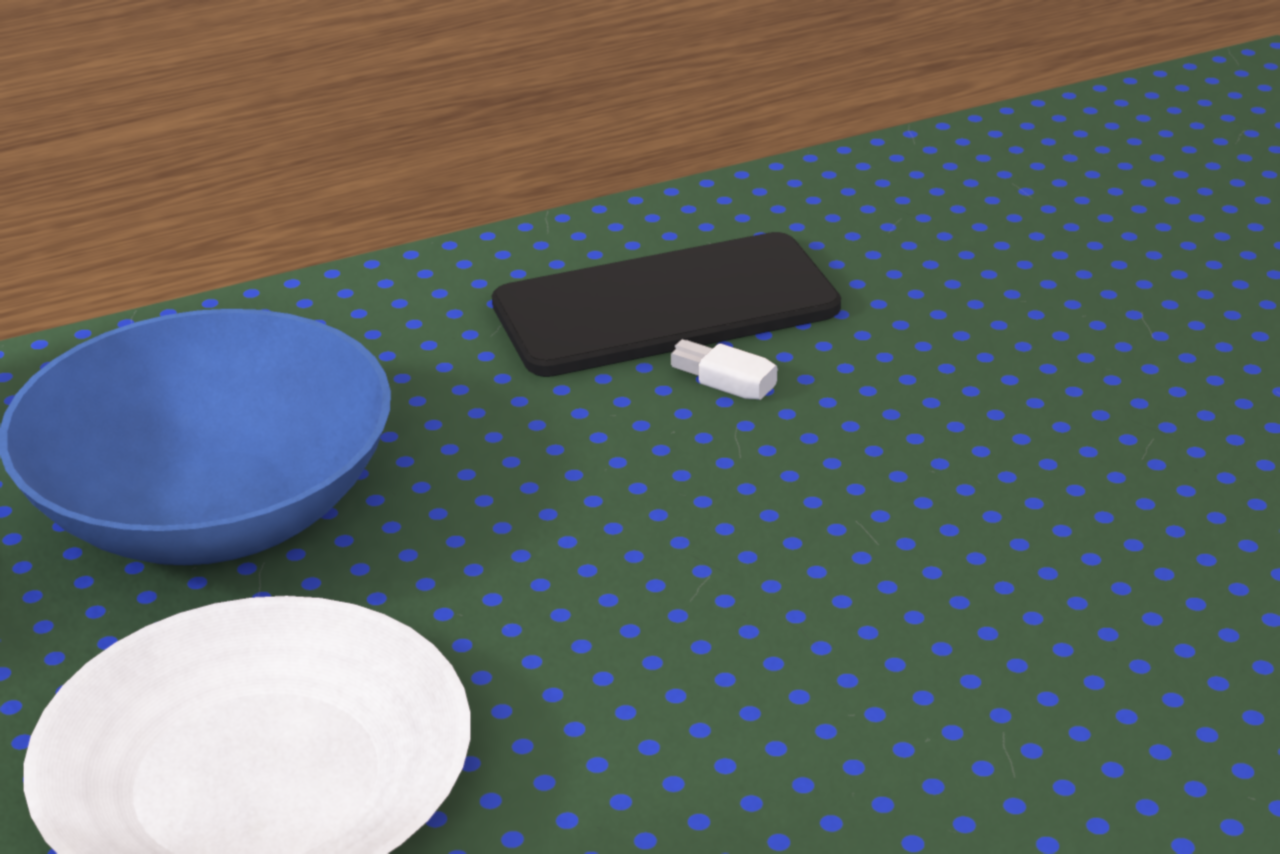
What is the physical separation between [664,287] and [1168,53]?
1.893m

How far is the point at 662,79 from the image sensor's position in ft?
8.600

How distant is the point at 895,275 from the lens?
3.101 feet

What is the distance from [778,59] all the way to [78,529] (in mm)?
2014

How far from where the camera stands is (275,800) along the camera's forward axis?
68.1 centimetres

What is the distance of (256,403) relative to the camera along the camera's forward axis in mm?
848

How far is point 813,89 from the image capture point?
259.1cm

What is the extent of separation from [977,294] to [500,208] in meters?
1.477

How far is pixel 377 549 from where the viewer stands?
79.2cm

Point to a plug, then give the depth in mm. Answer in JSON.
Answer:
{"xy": [727, 369], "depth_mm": 865}

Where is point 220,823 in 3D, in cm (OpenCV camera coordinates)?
(-13.3, 12.6, 67.3)

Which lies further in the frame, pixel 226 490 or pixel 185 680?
pixel 226 490

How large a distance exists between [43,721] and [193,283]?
160.0 cm

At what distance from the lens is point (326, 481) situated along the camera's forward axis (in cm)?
75.4

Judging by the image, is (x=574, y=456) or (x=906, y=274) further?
(x=906, y=274)

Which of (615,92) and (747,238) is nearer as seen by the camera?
(747,238)

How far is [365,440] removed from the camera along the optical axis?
803 millimetres

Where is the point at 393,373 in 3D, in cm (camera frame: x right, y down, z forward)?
(-10.3, -2.2, 88.8)

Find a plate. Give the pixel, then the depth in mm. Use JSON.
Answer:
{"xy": [250, 735], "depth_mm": 705}
